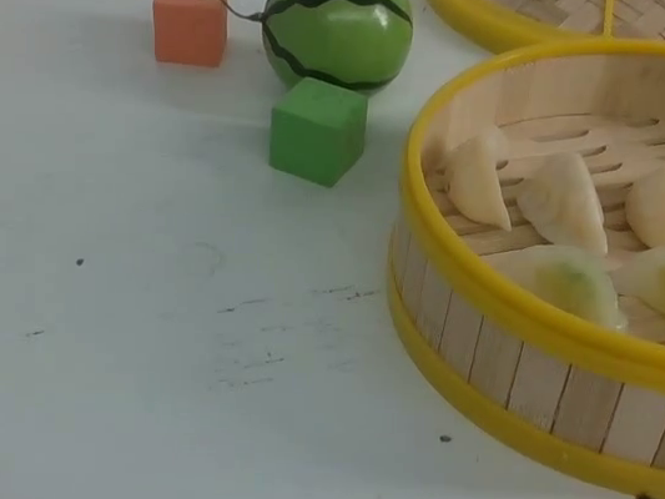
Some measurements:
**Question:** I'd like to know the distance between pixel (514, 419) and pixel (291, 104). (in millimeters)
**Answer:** Estimated: 197 millimeters.

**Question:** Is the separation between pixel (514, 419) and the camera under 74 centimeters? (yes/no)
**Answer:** yes

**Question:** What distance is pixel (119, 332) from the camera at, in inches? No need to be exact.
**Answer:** Depth: 17 inches.

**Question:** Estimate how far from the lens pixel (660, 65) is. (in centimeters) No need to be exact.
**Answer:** Its depth is about 53 centimeters.

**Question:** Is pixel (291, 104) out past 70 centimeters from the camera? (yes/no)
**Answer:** no

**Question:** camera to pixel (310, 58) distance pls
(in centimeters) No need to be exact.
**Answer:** Maybe 55 centimeters.

